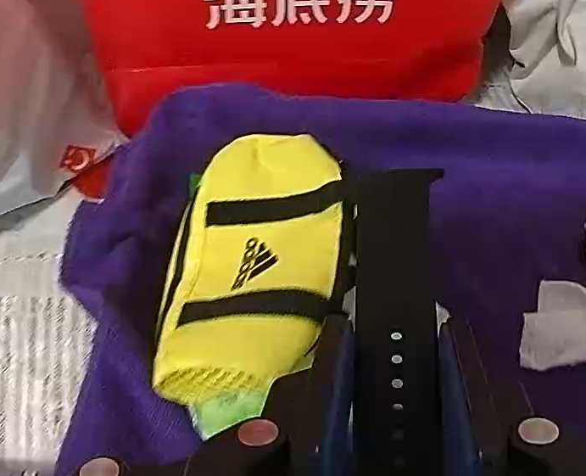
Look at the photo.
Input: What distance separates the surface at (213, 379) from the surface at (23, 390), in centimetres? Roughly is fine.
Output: 12 centimetres
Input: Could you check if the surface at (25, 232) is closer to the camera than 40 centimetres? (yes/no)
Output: Yes
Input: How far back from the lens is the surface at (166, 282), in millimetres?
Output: 206 millimetres
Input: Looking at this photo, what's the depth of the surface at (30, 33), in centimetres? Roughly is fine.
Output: 24 centimetres
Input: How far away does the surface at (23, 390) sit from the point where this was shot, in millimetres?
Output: 222 millimetres
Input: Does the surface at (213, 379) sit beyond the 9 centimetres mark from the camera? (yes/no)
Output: Yes
